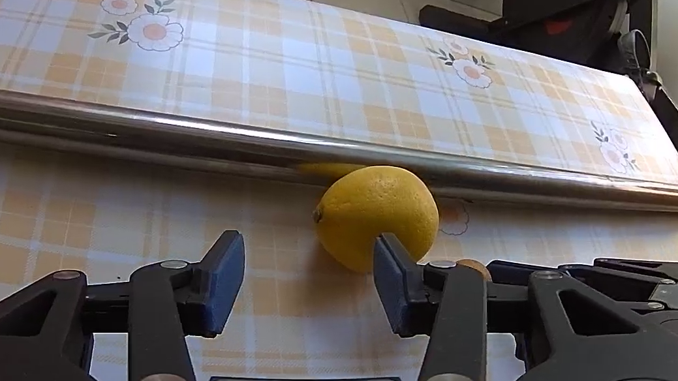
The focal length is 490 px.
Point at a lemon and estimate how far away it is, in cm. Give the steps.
Location: (378, 218)
Edge pixels: (316, 232), (434, 202)
Span in pixels = sqrt((434 - 316)^2 + (232 - 202)^2) = 122 px
Actual span: about 6.0 cm
Depth = focal length * actual span / span in pixels = 490 * 6.0 / 122 = 24.1 cm
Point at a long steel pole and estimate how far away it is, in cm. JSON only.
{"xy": [185, 137], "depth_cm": 24.1}
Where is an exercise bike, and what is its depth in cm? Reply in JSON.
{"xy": [577, 0], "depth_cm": 105.7}
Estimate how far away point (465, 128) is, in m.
0.361
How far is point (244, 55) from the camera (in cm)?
33.4
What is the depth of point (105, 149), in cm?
23.3
